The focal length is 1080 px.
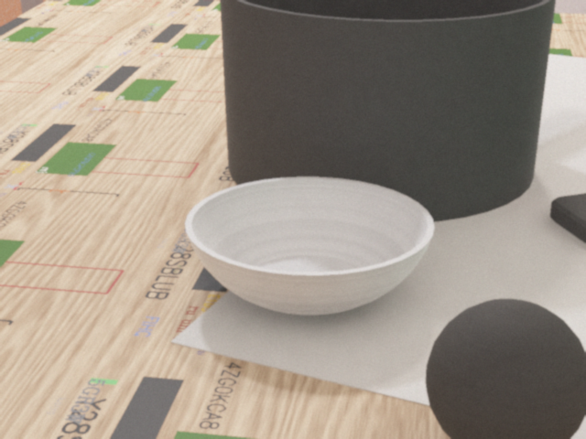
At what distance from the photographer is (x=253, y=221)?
55.8 centimetres

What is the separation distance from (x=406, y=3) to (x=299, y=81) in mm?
192

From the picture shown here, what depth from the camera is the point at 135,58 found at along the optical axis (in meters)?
0.938

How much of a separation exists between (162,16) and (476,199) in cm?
56.7

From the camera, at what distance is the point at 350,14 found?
75.1 cm

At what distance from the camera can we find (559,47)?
982 millimetres

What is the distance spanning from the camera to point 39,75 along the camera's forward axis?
34.98 inches

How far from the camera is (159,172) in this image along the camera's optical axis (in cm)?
68.1

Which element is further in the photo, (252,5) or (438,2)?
(438,2)

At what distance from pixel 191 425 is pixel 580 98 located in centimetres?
51.5

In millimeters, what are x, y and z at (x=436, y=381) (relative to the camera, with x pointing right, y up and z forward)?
(51, -58, 385)

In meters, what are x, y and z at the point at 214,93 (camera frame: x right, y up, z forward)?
(-0.061, 0.098, 0.841)

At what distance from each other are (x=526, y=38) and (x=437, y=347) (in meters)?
0.260

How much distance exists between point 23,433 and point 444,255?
0.245 metres

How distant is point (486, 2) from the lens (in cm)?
71.6

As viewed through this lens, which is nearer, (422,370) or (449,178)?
(422,370)

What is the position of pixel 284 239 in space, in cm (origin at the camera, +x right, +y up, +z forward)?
(-0.5, -1.0, 56.1)

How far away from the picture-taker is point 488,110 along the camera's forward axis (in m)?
0.592

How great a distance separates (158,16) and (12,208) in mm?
508

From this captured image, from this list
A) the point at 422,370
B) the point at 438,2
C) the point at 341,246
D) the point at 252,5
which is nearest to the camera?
the point at 422,370

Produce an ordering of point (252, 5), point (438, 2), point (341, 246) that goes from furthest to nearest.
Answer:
point (438, 2)
point (252, 5)
point (341, 246)

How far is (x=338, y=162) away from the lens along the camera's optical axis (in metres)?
0.595
